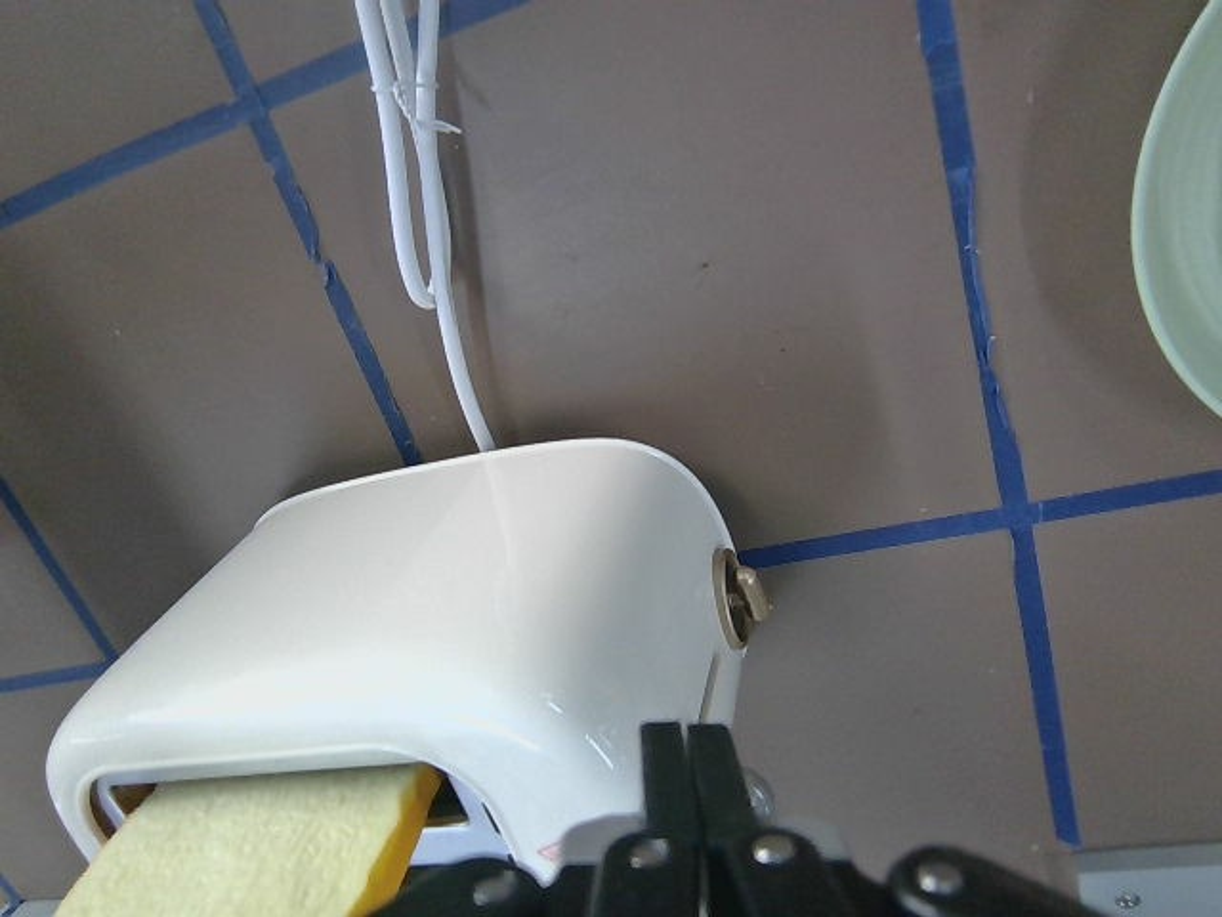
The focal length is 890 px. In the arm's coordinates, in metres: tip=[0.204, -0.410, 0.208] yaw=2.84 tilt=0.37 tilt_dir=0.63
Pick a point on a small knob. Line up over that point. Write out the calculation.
Small knob: pixel (749, 591)
Spot straight below the gripper: (763, 395)
Offset right in the picture ≈ 0.000 m
Offset up in the picture ≈ -0.067 m
Picture right, in the arm's axes = (cos(yaw), sin(yaw)) = (cos(2.84), sin(2.84)) = (-0.955, 0.297)
Picture up, in the arm's axes = (-sin(yaw), cos(yaw)) = (-0.297, -0.955)
Move = offset right · picture right + offset up · picture up = 0.000 · (-0.955, 0.297) + (-0.067) · (-0.297, -0.955) = (0.020, 0.064) m
Goal = tip + move = (0.204, -0.410) + (0.020, 0.064) = (0.224, -0.346) m
Length of the move = √(0.020² + 0.064²) = 0.067 m
Already lined up (within 0.02 m)? 0.067 ≥ 0.02, so no
